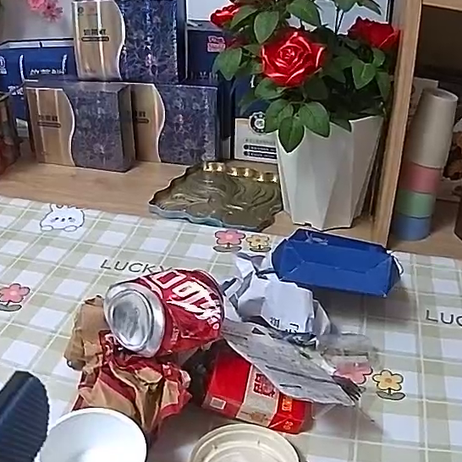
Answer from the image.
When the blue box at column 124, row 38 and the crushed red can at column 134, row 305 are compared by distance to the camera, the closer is the crushed red can.
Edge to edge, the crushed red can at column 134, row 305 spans 103 millimetres.
